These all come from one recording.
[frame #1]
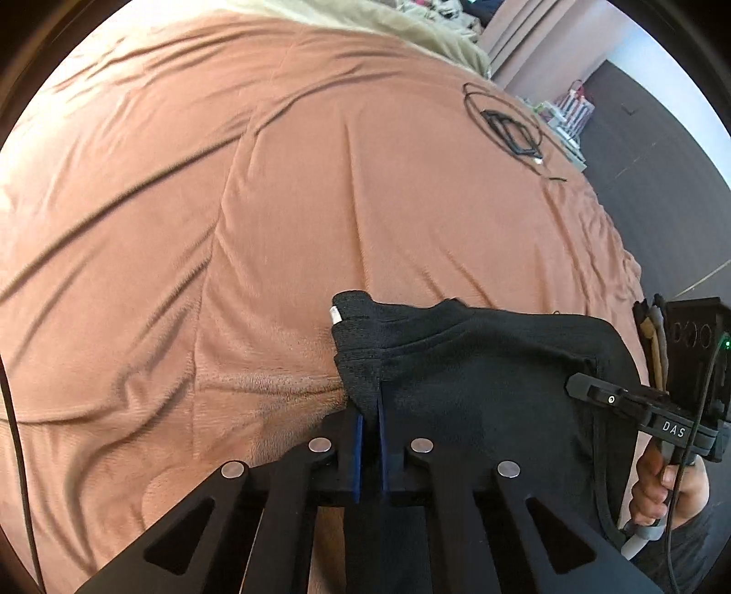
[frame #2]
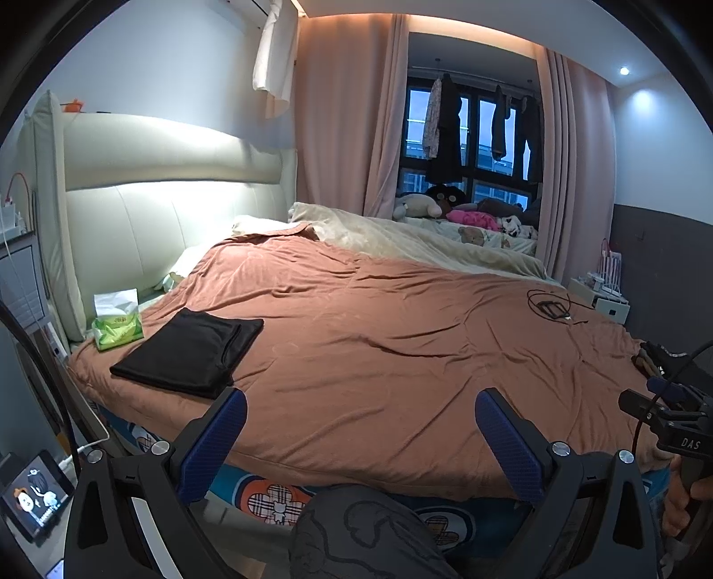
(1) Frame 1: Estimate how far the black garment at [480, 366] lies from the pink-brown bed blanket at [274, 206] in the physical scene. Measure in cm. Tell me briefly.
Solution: About 15.7 centimeters.
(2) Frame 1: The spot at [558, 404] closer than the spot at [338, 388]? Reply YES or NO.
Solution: NO
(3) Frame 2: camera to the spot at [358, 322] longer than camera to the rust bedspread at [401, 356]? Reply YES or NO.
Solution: YES
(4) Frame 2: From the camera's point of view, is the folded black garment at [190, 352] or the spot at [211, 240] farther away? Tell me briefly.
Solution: The spot at [211, 240] lies farther out.
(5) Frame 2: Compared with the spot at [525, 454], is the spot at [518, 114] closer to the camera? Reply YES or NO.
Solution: NO
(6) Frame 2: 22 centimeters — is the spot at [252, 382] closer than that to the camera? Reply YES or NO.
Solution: NO
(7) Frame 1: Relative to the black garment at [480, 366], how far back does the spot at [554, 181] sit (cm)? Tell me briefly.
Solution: Looks like 25.0 centimeters.
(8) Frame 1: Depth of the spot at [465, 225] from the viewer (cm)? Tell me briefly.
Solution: 21.3 centimeters or so.
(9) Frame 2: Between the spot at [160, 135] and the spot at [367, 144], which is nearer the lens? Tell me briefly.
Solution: Pretty sure it's the spot at [160, 135].
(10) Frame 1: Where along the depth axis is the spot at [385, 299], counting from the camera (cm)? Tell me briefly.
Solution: About 15.4 centimeters from the camera.
